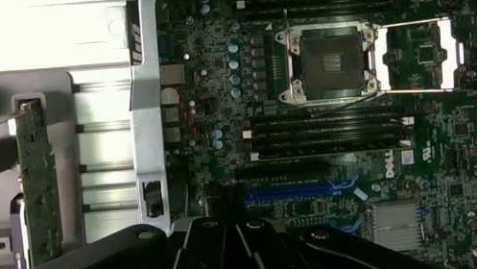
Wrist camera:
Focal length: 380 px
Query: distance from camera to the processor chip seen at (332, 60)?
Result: approx. 35.0 centimetres
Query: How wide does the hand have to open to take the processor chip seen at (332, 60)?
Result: approx. 5.6 centimetres
